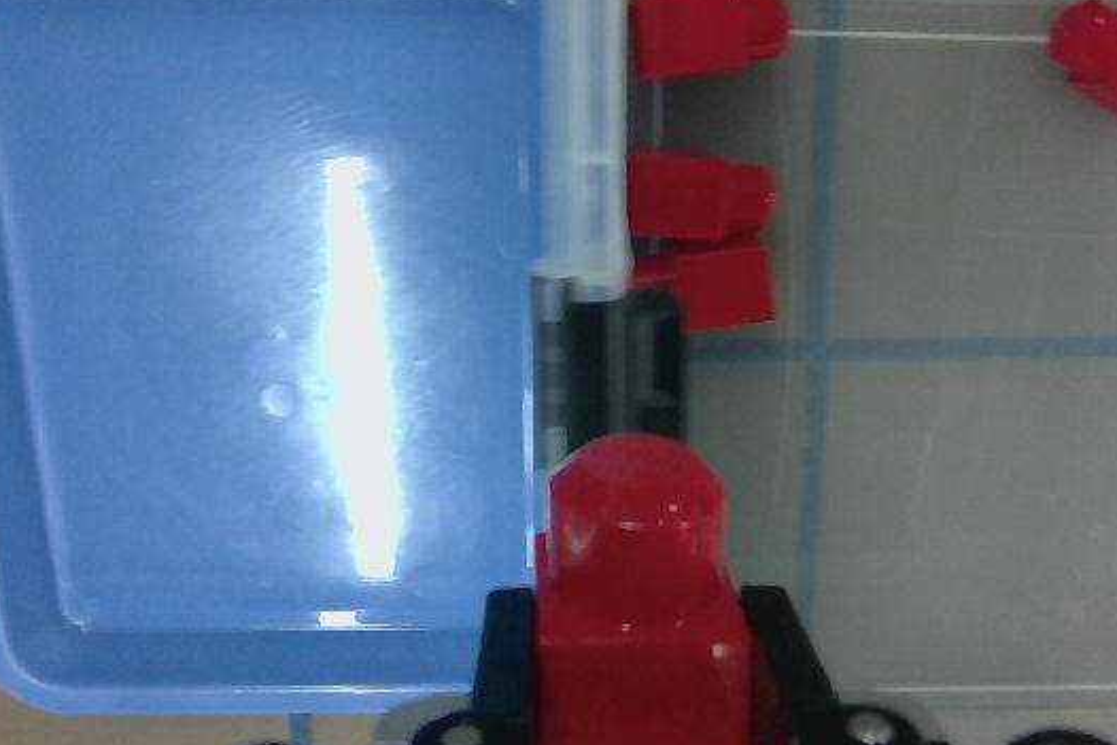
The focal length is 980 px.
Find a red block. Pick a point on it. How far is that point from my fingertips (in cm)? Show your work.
Where the fingertips would meet: pixel (636, 647), depth ≈ 16.0 cm
Red block: pixel (642, 629), depth ≈ 13.9 cm
Ahead = object depth - fingertip depth = 13.9 - 16.0 = -2.1 cm
Right of the fingertips ≈ -0.1 cm
Down from the fingertips ≈ -1.0 cm
Straight-line distance = sqrt(ahead^2 + right^2 + down^2) = sqrt((-2.1)^2 + (-0.1)^2 + (-1.0)^2) = 2.3 cm
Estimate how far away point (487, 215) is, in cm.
40.4
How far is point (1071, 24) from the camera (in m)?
0.373
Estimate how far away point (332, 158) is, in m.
0.396
